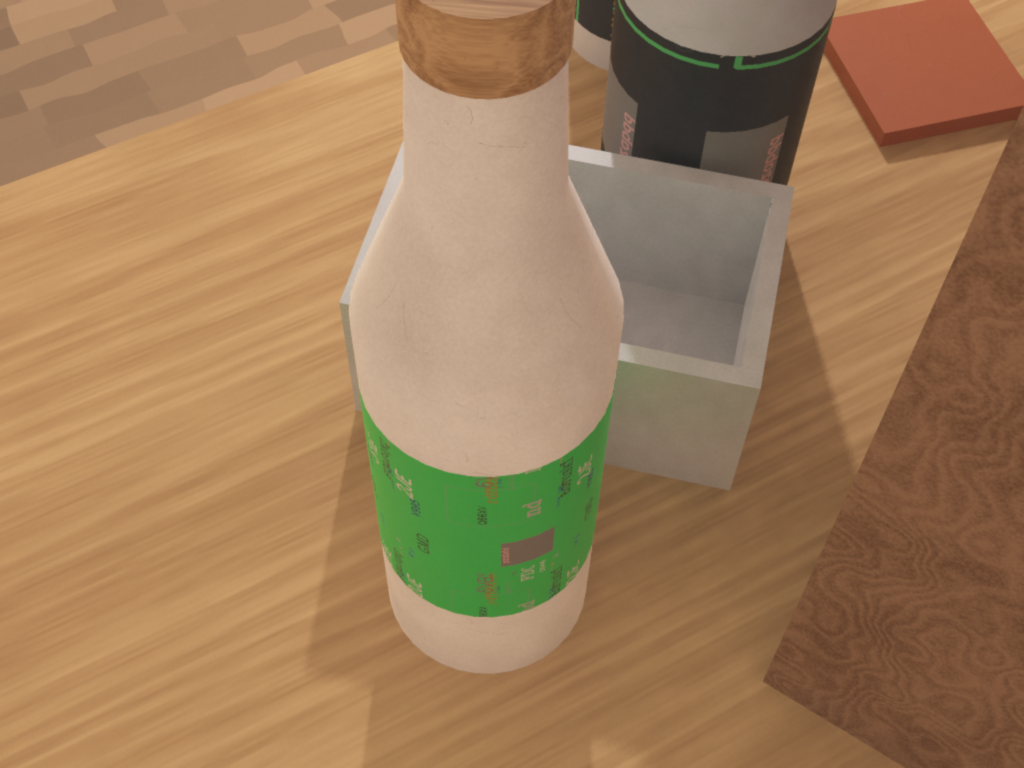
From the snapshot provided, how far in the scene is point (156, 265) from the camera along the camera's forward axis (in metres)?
0.474

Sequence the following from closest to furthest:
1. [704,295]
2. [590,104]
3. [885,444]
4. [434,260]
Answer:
[434,260] < [885,444] < [704,295] < [590,104]

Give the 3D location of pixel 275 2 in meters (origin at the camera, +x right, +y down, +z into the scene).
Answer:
(-0.335, -0.540, 1.907)

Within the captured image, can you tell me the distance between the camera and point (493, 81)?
0.219m

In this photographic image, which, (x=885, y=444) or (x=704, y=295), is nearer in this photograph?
(x=885, y=444)

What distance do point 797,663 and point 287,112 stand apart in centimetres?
28.5

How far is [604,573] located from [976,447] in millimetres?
167

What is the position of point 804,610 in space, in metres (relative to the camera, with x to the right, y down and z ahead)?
(0.075, 0.058, 0.348)

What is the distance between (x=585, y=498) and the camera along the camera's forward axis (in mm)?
330

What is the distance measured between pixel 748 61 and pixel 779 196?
4.7 centimetres

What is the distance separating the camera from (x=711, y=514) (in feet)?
1.385

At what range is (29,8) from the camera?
1.893 meters

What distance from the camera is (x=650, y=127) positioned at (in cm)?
42.3

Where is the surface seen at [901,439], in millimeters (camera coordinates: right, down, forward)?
(79, 11, 274)

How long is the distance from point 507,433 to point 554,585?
0.087 m

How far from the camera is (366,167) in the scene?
501mm

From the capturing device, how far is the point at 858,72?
1.714 ft

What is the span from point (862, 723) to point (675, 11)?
8.14 inches

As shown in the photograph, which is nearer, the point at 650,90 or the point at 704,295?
the point at 650,90

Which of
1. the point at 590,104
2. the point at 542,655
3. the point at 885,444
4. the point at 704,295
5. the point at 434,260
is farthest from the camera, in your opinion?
the point at 590,104

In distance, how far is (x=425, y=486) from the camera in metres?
0.307

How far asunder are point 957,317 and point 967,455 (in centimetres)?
3.8

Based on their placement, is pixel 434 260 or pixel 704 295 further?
pixel 704 295
